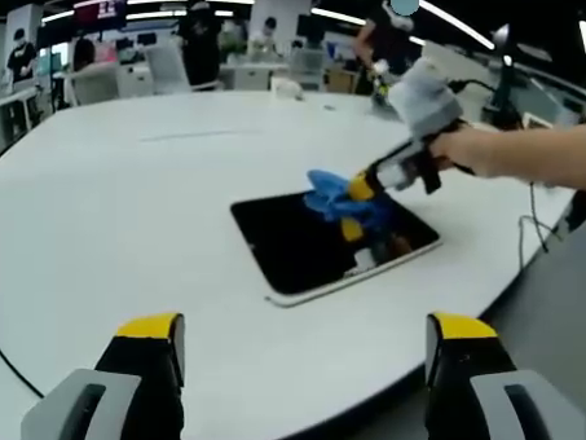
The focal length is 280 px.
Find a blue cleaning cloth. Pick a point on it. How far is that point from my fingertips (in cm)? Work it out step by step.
Where the fingertips would meet: at (293, 299), depth ≈ 12.4 cm
Blue cleaning cloth: at (330, 201), depth ≈ 33.9 cm
Ahead = object depth - fingertip depth = 33.9 - 12.4 = 21.5 cm
Right of the fingertips ≈ 4.2 cm
Down from the fingertips ≈ -4.1 cm
Distance = √(ahead² + right² + down²) = √(21.5² + 4.2² + (-4.1)²) = 22.3 cm
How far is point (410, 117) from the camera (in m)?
0.26
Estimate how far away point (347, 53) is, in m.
4.81
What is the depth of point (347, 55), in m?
4.81
